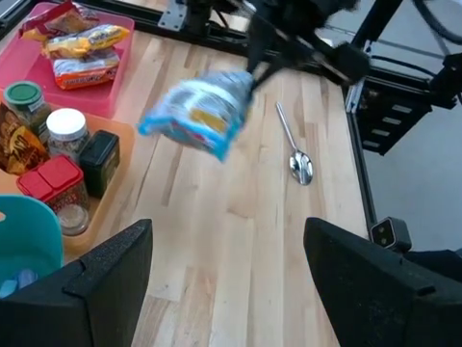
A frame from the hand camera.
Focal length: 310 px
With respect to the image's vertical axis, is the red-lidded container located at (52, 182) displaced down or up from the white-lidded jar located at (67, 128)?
down
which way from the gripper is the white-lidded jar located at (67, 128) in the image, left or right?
left
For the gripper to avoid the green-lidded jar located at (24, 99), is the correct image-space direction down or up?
down
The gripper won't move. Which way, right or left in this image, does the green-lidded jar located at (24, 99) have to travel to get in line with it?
right
